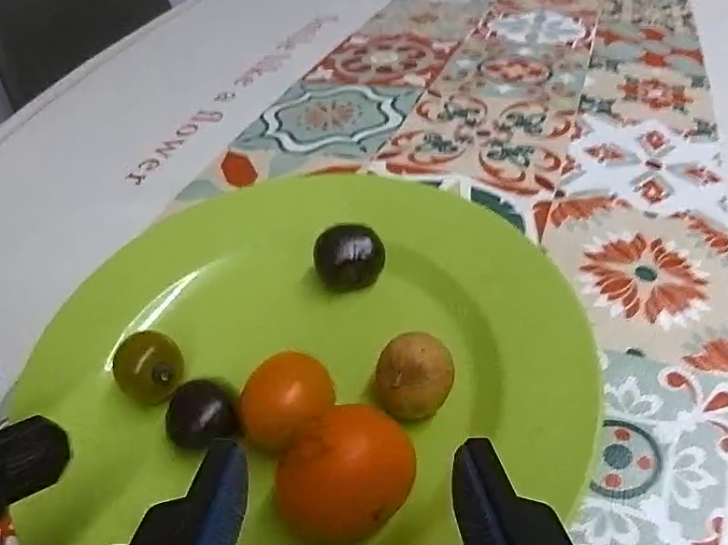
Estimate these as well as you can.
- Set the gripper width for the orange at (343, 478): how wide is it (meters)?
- 0.034 meters
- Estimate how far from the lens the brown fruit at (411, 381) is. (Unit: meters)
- 0.180 meters
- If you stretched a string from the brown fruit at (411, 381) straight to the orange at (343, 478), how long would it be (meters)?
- 0.045 meters
